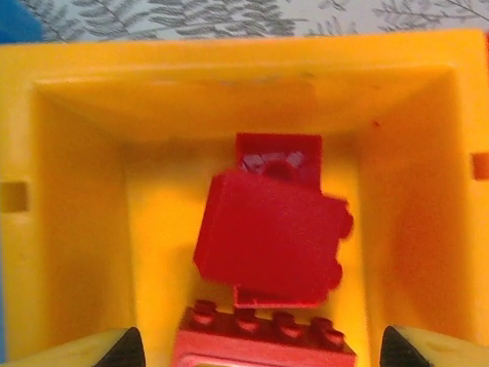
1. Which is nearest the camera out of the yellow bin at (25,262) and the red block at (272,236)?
The yellow bin.
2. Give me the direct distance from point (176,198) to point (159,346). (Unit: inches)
2.4 inches.
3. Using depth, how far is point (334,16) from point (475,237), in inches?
4.7 inches.
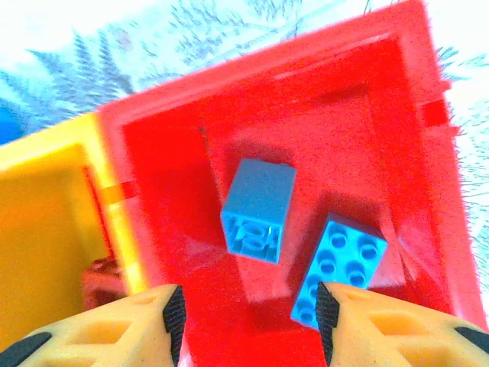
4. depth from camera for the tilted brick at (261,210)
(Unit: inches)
5.9 inches.
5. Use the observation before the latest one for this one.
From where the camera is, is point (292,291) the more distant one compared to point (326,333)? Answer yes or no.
No.
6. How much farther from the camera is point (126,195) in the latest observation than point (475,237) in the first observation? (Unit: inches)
1.0 inches.
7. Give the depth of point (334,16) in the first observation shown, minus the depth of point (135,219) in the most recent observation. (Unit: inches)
2.2 inches.
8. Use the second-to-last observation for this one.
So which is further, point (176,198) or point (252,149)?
Point (176,198).
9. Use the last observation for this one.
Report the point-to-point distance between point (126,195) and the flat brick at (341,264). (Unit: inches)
4.5 inches.
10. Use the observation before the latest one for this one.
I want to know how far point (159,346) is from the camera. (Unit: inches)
6.4 inches.
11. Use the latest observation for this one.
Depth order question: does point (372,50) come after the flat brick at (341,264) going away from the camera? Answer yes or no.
No.
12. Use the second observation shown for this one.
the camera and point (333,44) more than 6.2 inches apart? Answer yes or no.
No.
